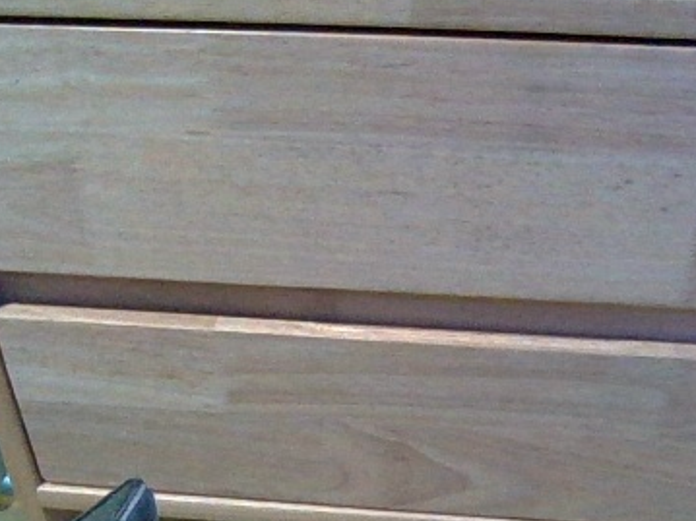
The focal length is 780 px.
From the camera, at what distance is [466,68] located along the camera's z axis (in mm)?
357

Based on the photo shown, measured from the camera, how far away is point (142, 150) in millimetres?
397

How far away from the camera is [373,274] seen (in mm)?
410

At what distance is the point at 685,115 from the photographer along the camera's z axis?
1.155ft

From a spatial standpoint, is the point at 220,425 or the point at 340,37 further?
the point at 220,425

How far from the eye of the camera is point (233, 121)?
38.3 cm

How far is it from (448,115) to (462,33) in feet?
0.12

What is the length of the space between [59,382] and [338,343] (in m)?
0.17

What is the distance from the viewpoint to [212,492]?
491 millimetres

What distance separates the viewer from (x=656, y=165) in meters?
0.36

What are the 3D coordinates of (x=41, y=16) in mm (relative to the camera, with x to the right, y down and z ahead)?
(-143, -113, 385)

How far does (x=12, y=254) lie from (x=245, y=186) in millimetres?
142

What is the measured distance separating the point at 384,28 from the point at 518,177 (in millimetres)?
92

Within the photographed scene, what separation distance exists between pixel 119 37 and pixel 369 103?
0.389 feet

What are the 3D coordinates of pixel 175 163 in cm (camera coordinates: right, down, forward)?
(-8.5, -4.7, 39.7)

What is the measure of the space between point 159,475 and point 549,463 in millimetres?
246

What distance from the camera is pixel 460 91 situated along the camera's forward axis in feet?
1.19

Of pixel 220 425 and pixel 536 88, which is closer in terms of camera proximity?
pixel 536 88

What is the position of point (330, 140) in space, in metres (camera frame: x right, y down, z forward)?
(-0.008, -0.056, 0.381)

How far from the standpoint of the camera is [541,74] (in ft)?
1.16
